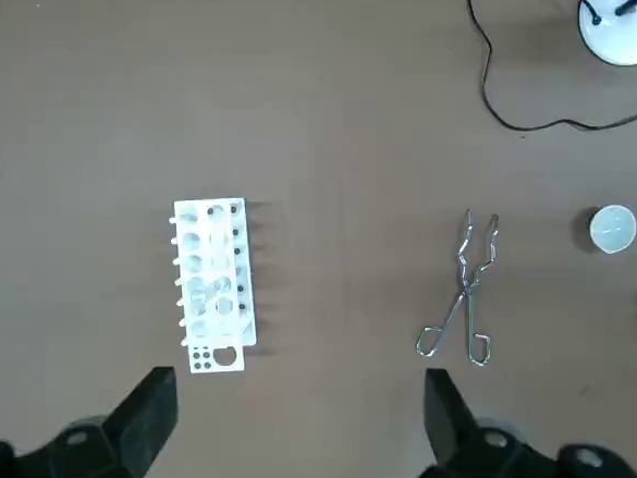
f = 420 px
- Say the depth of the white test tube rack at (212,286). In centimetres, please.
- About 53.3cm.
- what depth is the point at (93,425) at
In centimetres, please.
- About 10.5cm.
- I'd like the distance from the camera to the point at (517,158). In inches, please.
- About 23.5in.
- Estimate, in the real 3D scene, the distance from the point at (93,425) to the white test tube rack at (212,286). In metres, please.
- About 0.435m.
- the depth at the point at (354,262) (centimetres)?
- About 62.1cm.
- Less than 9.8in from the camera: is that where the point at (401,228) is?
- No.
